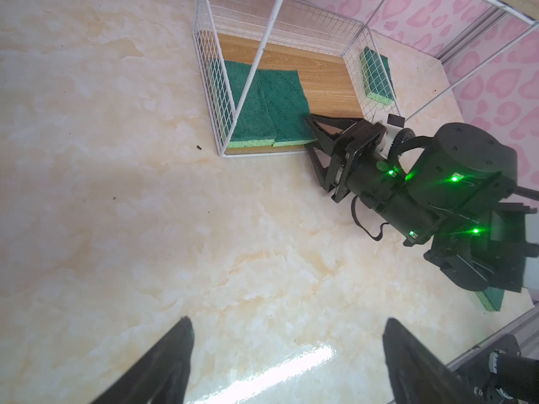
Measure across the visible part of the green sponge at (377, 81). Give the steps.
True size ≈ 11.5 cm
Edges: (372, 50), (381, 103)
Apparent size = √((381 − 372)² + (103 − 50)²) = 54 px
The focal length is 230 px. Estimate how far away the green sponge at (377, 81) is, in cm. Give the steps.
Distance from the camera = focal length × true size ÷ apparent size = 230 × 11.5 ÷ 54 = 49.0 cm
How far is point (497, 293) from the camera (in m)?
0.47
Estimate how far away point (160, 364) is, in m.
0.07
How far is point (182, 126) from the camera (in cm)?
29.5
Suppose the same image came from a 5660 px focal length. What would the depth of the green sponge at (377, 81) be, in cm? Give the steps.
Distance from the camera = focal length × true size ÷ apparent size = 5660 × 11.5 ÷ 54 = 1205.4 cm
